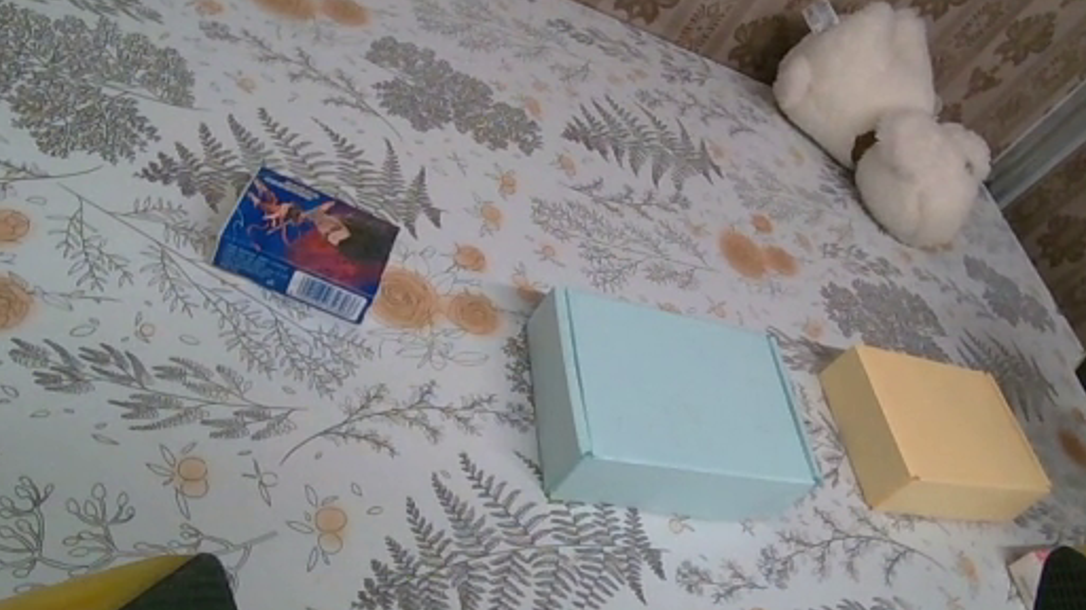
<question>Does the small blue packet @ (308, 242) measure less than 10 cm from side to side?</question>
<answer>yes</answer>
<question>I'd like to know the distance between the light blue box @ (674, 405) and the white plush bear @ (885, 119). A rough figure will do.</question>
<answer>From the light blue box @ (674, 405) to the white plush bear @ (885, 119) it is 43 cm.</answer>
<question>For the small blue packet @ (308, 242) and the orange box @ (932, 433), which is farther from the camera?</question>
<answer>Of the small blue packet @ (308, 242) and the orange box @ (932, 433), the one sitting further away is the orange box.</answer>
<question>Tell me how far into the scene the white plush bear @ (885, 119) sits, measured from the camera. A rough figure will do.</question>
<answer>As far as I can tell, the white plush bear @ (885, 119) is 74 cm from the camera.</answer>
